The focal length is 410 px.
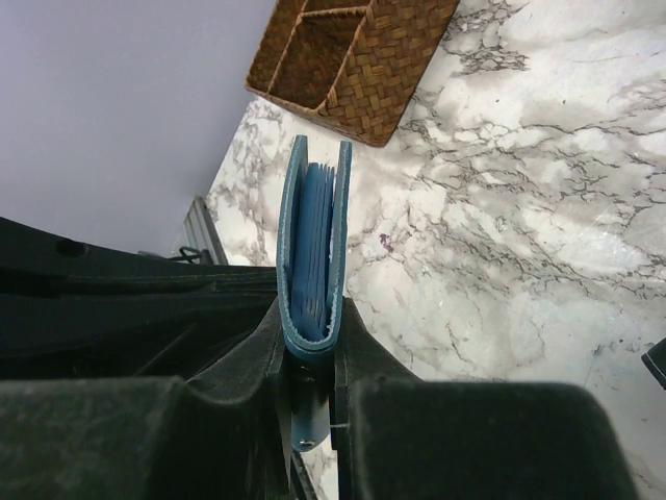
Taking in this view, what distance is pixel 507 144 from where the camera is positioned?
0.947 ft

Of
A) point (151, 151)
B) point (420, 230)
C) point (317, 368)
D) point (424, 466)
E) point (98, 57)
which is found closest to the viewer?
point (424, 466)

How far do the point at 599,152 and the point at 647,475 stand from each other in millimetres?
169

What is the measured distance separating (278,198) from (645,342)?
444mm

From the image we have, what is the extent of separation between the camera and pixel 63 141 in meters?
0.718

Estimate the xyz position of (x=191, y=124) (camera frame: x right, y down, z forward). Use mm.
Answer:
(-280, -249, 788)

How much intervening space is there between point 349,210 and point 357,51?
14.9 cm

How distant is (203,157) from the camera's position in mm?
832

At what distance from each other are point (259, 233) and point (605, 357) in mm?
451

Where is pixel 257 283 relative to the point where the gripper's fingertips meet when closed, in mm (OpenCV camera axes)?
(-25, -7, 10)

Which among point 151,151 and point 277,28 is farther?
point 151,151

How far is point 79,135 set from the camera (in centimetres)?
72.4

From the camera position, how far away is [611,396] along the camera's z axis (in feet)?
0.664

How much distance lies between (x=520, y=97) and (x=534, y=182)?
0.069 meters

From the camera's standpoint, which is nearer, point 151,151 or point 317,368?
point 317,368

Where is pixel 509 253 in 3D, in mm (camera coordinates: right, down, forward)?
(114, 0, 267)

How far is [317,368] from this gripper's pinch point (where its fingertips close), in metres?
0.051

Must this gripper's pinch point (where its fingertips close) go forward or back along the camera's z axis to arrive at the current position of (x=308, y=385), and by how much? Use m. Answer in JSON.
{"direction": "back", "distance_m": 0.044}

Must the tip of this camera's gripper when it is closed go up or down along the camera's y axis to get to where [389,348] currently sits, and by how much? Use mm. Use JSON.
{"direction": "down", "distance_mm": 58}

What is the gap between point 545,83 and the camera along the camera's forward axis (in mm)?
276

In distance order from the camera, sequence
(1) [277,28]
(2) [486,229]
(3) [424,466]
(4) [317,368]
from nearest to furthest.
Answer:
(3) [424,466], (4) [317,368], (2) [486,229], (1) [277,28]

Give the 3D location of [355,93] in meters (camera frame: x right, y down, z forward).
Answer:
(0.017, -0.140, 0.357)

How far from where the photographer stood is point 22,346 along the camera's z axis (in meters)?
0.115

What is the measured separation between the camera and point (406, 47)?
0.358m

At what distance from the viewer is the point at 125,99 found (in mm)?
722

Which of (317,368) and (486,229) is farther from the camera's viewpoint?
(486,229)

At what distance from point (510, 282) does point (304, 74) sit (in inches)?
13.80
